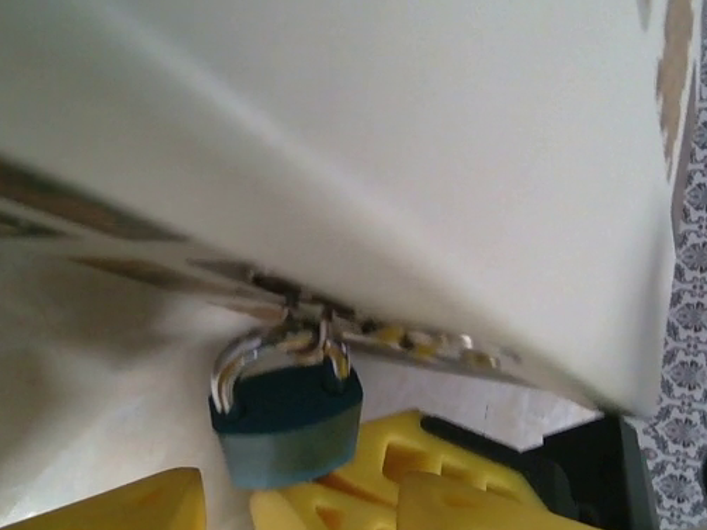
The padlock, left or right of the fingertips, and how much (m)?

left 0.003m

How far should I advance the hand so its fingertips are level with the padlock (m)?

approx. 0.005m

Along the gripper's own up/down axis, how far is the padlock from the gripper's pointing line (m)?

up 0.012m

